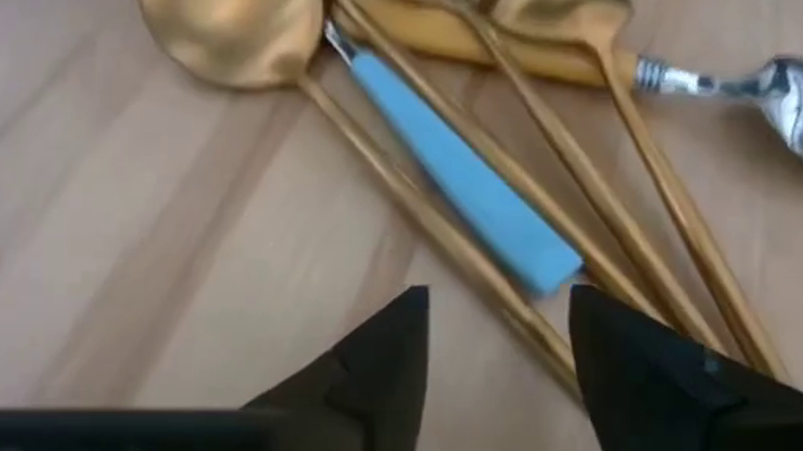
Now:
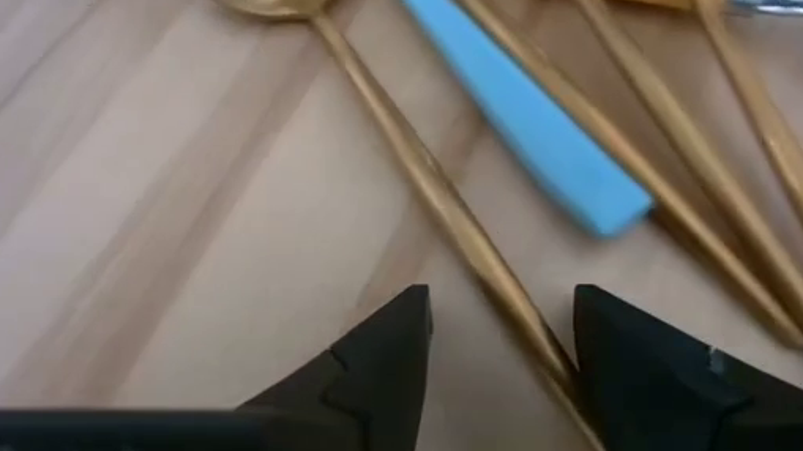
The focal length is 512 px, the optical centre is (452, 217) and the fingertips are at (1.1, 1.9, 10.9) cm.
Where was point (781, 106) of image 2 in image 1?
[674, 170]
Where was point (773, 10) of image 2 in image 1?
[671, 88]
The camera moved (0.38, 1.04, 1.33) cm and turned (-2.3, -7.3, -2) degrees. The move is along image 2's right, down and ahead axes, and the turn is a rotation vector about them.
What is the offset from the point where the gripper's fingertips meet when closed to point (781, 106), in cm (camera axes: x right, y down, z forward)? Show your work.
In image 1: (674, 170)
Lens distortion: small
With the camera's turn undone = (674, 170) rotated by (2.3, 7.3, 2) degrees = (760, 155)
Shift in y = 155 - 106 = 49 px
Pixels from centre = 155 - 217 = -62 px
Depth = (focal length × move down - pixels from centre × move ahead) / shift = (512 × 1.04 - (-62) × 1.33) / 49 = (532.48 - (-82.46)) / 49 = 614.94 / 49 = 12.5 cm
Right of the camera = (x - centre x) × depth / focal length = (781 - 452) × 12.5 / 512 = 8.0 cm
Down from the camera = (y - centre y) × depth / focal length = (106 - 217) × 12.5 / 512 = -2.7 cm
From the fingertips = (right, down, depth) - fingertips = (8.0, -2.7, 12.5) - (1.1, 1.9, 10.9) = (6.9, -4.6, 1.6) cm
Would closing now pinch that exact spot? no
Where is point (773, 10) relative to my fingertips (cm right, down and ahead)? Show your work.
In image 1: (671, 88)
Lens distortion: small
With the camera's turn undone = (671, 88) rotated by (2.3, 7.3, 2) degrees = (761, 66)
Shift in y = 66 - 10 = 56 px
Pixels from centre = 66 - 217 = -151 px
Depth = (focal length × move down - pixels from centre × move ahead) / shift = (512 × 1.04 - (-151) × 1.33) / 56 = (532.48 - (-200.83)) / 56 = 733.31 / 56 = 13.1 cm
Right of the camera = (x - centre x) × depth / focal length = (773 - 452) × 13.1 / 512 = 8.2 cm
Down from the camera = (y - centre y) × depth / focal length = (10 - 217) × 13.1 / 512 = -5.3 cm
From the fingertips = (right, down, depth) - fingertips = (8.2, -5.3, 13.1) - (1.1, 1.9, 10.9) = (7.1, -7.2, 2.2) cm
Would closing now pinch that exact spot? no
